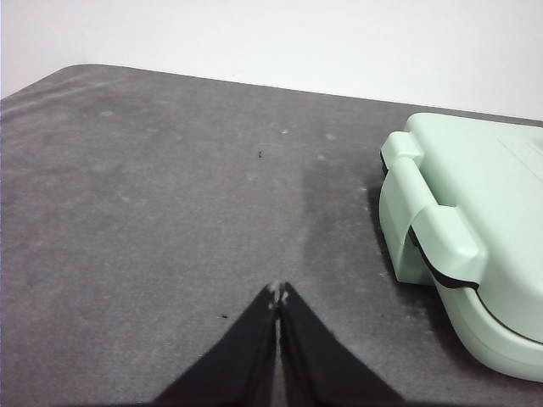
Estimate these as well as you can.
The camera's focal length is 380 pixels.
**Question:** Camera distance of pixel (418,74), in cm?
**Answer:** The depth of pixel (418,74) is 67.7 cm.

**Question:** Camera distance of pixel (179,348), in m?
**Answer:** Seen from the camera, pixel (179,348) lies at a depth of 0.231 m.

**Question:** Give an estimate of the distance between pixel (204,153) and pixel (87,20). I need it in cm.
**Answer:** The estimated distance from pixel (87,20) to pixel (204,153) is 38.0 cm.

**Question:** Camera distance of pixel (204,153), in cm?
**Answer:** Pixel (204,153) is at a depth of 44.4 cm.

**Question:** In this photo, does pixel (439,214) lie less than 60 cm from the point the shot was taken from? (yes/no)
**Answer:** yes

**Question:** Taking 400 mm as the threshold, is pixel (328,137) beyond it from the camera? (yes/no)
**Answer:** yes

